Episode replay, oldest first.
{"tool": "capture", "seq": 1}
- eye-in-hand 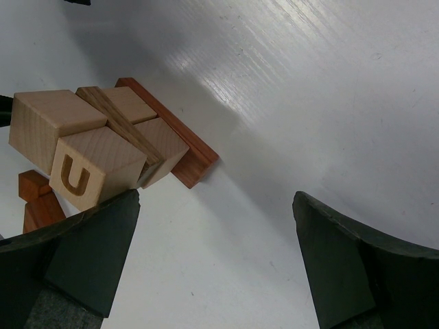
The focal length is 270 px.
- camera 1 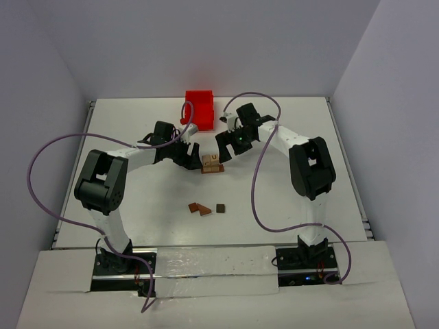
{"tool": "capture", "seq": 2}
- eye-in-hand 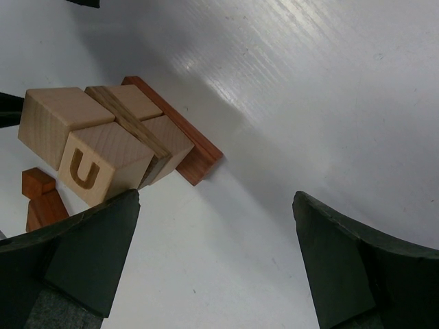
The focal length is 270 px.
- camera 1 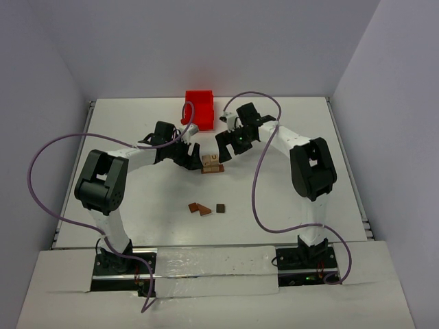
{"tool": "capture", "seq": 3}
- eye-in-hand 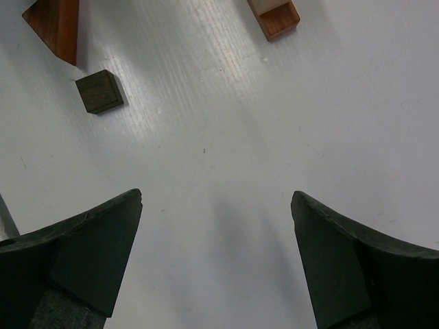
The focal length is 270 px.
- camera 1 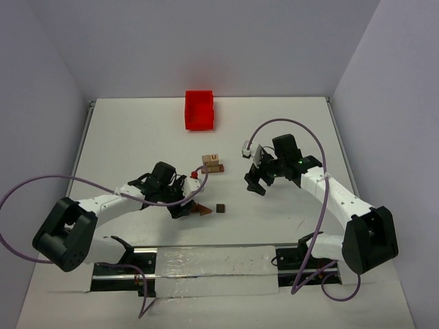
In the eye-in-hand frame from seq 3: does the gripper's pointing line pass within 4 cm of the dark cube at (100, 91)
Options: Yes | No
No
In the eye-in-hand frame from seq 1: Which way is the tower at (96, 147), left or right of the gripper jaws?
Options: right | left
left
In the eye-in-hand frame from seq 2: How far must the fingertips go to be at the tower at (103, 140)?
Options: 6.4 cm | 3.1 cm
6.4 cm
